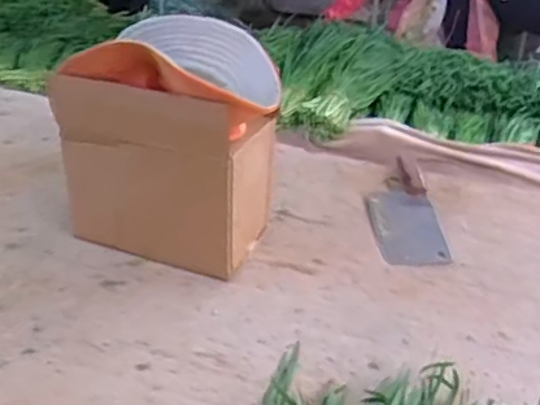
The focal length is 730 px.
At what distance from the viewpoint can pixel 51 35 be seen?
2225 mm

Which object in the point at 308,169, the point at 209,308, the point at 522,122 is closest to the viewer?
the point at 209,308

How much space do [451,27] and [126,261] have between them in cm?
172.7

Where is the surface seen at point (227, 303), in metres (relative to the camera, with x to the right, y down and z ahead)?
(-0.047, 0.113, 0.821)

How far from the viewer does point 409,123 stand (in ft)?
5.52

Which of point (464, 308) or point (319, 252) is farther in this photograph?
point (319, 252)

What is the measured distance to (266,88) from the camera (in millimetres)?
793

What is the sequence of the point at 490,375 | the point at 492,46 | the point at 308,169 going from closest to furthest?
the point at 490,375
the point at 308,169
the point at 492,46

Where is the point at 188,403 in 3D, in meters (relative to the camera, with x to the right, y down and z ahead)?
(-0.075, 0.186, 0.681)

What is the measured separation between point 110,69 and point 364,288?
377mm

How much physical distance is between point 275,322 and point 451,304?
0.20m

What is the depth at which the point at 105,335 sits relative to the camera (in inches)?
30.14

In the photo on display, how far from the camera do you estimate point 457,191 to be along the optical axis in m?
1.09

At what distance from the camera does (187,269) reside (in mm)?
853

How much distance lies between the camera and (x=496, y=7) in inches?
86.98

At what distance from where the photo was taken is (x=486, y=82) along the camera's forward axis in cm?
174.2

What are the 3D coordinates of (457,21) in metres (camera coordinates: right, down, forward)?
(0.587, -0.566, 2.286)

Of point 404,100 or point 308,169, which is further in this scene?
point 404,100

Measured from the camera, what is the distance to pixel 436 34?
2.35 m

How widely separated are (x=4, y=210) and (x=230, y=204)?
0.33 m

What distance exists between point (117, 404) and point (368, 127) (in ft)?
3.45

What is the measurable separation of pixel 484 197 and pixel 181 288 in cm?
49.0

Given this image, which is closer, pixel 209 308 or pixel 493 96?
pixel 209 308
